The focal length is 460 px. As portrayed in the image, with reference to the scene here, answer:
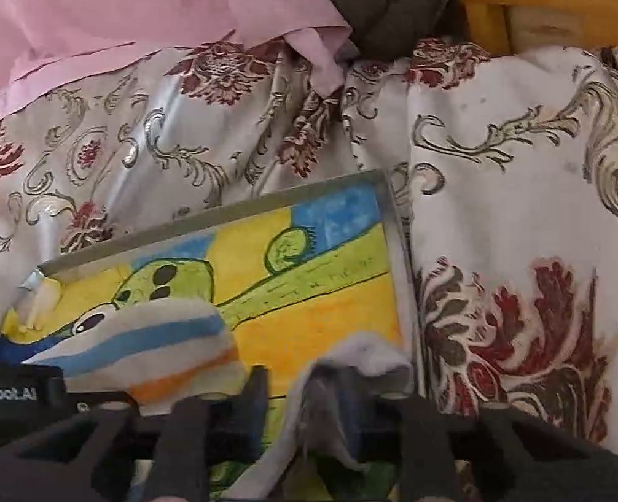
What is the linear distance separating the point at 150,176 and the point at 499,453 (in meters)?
0.436

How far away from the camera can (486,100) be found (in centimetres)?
27.8

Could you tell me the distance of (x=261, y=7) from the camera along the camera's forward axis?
20.68 inches

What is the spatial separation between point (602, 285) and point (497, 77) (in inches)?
7.81

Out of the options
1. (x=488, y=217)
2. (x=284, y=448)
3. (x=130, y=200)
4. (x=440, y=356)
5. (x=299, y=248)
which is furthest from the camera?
(x=130, y=200)

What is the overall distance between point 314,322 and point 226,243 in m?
0.123

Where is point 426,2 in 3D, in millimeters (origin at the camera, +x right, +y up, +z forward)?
(137, 292, 466)

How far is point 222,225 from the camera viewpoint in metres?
0.370

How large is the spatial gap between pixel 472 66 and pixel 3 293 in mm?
491

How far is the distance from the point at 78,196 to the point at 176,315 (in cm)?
32.9

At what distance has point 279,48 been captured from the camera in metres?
0.539

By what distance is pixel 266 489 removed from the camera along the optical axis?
14.3 centimetres

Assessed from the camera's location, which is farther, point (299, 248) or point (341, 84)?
point (341, 84)

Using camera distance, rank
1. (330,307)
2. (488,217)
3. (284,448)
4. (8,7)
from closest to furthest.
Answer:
(284,448) < (488,217) < (330,307) < (8,7)

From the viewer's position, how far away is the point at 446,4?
0.465 metres

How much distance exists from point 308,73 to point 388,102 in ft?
0.400

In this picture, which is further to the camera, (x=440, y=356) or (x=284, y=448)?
(x=440, y=356)

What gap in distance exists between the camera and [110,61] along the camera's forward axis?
582mm

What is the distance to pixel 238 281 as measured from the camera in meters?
0.326

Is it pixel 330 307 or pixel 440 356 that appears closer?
pixel 440 356

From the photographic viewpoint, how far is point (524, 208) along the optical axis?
0.732ft

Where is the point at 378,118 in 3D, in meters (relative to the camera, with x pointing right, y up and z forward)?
(0.071, 0.136, 0.448)

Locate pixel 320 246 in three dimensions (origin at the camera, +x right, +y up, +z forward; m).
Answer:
(0.008, 0.003, 0.323)
